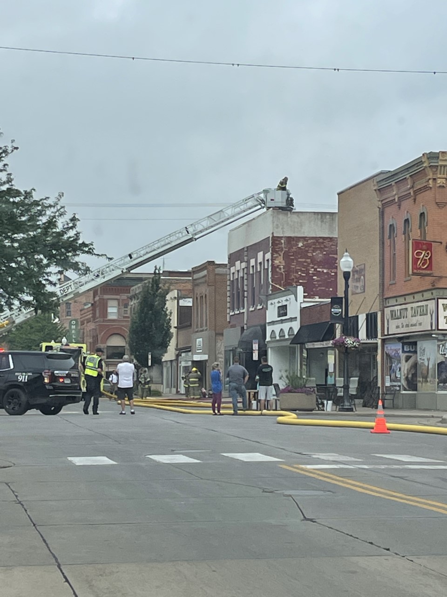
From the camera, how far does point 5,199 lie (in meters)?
34.7

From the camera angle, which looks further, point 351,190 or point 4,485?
point 351,190

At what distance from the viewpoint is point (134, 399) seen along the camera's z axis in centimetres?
5438

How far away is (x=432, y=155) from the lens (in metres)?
37.2

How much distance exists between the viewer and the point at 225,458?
1617cm

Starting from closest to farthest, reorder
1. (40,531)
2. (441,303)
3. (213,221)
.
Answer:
(40,531)
(441,303)
(213,221)

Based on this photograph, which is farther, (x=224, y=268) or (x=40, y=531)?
(x=224, y=268)

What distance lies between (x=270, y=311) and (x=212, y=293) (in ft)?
46.4

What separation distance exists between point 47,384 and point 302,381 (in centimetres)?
852

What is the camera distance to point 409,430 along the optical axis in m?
24.1

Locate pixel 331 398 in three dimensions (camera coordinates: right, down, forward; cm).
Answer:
(386, 355, 3716)

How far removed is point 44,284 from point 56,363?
25.1 feet

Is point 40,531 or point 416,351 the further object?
point 416,351

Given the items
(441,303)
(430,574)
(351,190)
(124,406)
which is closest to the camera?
(430,574)

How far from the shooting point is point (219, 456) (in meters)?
16.6

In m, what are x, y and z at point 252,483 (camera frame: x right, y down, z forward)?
(0.36, 2.30, 12.98)

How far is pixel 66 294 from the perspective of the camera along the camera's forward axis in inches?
2549

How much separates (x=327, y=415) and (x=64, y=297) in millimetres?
33483

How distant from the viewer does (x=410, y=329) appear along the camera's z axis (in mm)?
38312

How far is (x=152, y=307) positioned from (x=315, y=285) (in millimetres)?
20203

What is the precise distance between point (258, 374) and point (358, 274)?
11.8 m

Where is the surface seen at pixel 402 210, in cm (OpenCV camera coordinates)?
(685, -337, 3972)

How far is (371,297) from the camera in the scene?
139 feet
